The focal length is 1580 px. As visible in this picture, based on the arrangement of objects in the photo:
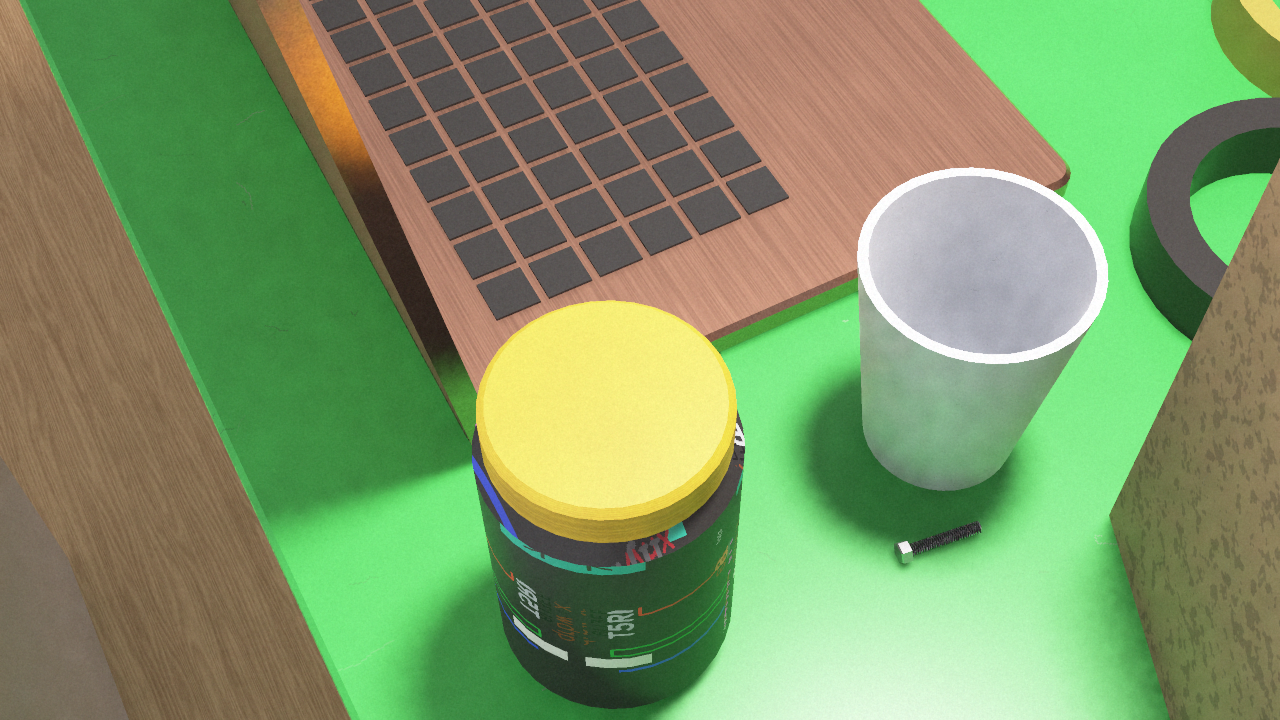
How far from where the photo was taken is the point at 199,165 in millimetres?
574

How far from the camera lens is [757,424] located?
1.670 feet

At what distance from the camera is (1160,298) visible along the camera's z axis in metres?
0.53

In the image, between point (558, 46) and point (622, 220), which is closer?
point (622, 220)

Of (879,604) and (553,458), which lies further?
(879,604)

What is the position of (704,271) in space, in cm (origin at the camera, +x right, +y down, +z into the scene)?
(2.2, -3.0, 52.9)

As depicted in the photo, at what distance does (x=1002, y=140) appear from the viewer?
561mm

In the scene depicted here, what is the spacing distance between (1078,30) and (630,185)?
19.3 centimetres

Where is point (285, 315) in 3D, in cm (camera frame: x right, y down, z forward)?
(-12.0, -1.5, 53.6)

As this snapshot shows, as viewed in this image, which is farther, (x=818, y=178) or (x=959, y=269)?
(x=818, y=178)

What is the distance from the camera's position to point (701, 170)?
1.815 feet

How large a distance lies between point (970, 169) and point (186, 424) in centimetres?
128.3

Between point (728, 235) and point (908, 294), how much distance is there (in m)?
0.08

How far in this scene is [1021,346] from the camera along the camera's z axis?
0.49 meters

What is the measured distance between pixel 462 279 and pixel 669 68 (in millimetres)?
120

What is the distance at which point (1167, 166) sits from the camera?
1.764 feet

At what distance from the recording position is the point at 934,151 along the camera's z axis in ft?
1.83
